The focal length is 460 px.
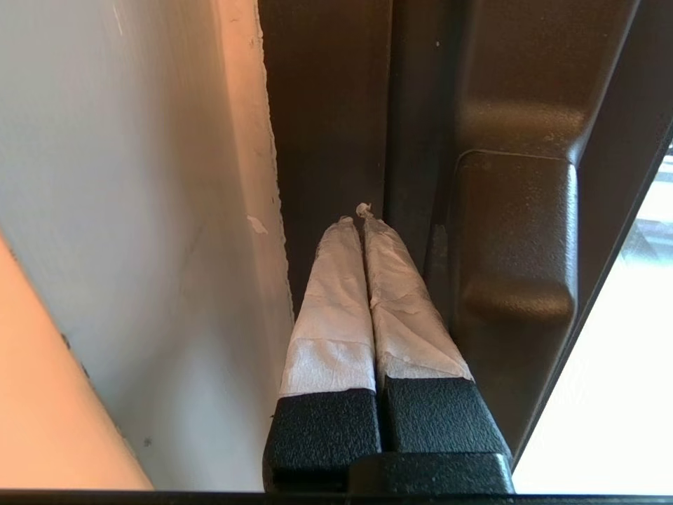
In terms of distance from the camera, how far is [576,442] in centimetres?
113.2

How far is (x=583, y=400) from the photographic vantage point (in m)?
1.213

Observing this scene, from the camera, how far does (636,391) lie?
1218mm

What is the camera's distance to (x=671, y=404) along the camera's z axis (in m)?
1.185

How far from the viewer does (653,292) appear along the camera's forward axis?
1.472 meters

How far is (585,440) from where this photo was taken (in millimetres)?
1133

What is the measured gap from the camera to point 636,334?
4.459 feet
